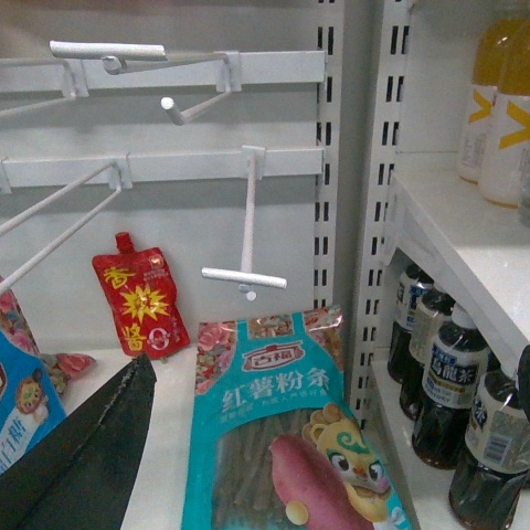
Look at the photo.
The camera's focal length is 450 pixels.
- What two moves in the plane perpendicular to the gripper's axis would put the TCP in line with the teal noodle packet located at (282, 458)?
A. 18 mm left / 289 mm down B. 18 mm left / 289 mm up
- A.
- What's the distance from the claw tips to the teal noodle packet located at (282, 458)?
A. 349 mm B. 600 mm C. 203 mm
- A.
